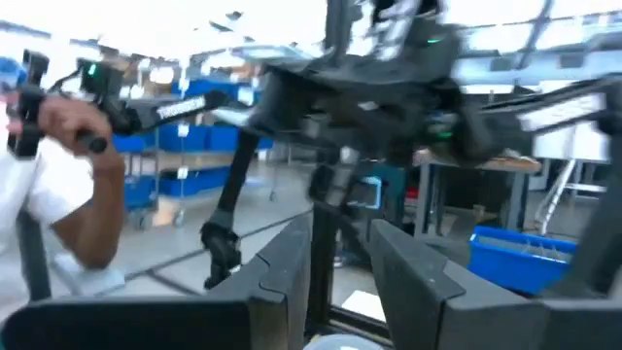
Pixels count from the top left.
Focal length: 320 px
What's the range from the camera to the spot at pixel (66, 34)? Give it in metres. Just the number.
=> 3.208
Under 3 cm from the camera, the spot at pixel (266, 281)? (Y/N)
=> N
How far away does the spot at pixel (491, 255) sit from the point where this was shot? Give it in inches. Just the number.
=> 66.1
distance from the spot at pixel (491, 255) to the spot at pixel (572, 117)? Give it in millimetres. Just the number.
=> 1582
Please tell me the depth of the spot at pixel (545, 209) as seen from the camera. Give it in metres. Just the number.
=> 3.943
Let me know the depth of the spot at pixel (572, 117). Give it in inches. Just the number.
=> 13.2
